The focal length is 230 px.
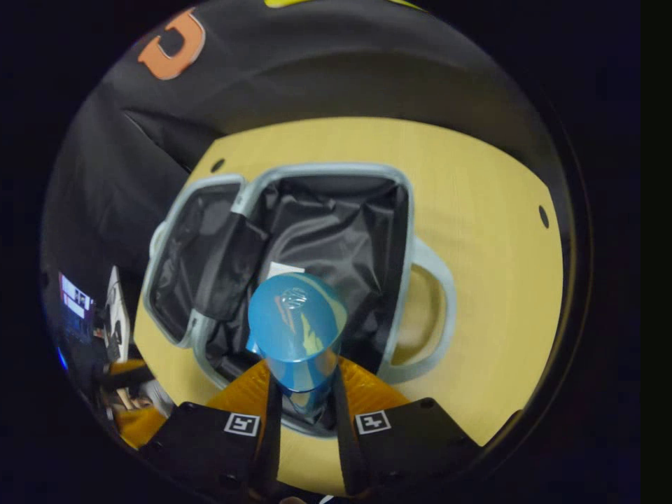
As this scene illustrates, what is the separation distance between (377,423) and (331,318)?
0.05 meters

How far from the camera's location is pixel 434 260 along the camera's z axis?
0.717 ft

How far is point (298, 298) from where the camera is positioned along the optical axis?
76 millimetres

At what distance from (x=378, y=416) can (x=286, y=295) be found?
67mm

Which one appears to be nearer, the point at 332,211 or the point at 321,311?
the point at 321,311

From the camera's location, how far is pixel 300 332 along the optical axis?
0.07m

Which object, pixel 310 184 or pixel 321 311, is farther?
pixel 310 184

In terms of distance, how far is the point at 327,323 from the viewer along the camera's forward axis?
0.07m

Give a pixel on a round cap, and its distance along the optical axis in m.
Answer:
(296, 332), 0.069 m

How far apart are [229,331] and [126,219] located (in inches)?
34.36

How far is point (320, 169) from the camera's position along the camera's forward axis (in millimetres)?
270

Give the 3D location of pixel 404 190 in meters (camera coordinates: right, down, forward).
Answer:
(0.075, -0.075, 0.234)

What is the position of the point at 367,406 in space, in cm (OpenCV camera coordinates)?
(1.8, 7.7, 8.1)

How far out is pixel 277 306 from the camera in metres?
0.07

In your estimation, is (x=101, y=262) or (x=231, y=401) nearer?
(x=231, y=401)

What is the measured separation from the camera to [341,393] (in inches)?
3.62

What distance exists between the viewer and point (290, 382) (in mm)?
81

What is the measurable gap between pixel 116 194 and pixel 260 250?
78.9cm
